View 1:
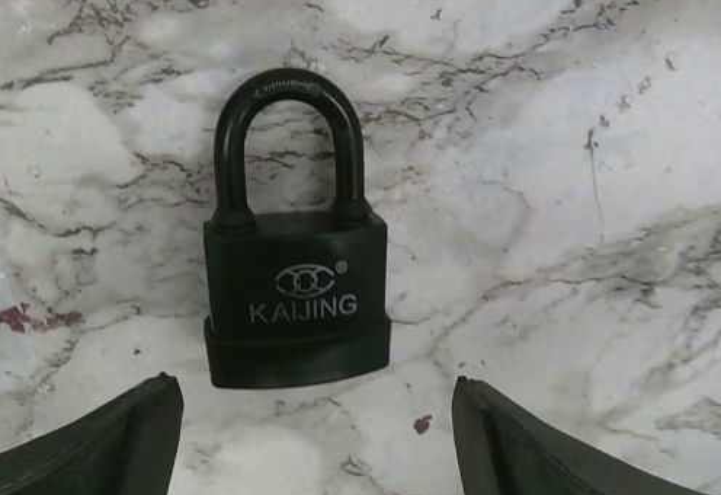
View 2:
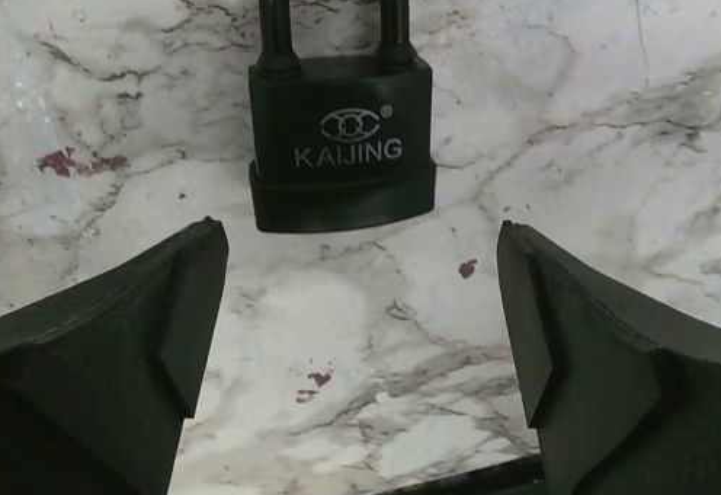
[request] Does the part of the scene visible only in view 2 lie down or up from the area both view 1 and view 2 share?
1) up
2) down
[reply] 2) down
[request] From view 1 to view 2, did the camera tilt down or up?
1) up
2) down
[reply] 2) down
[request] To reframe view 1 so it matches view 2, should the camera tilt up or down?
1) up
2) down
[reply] 2) down
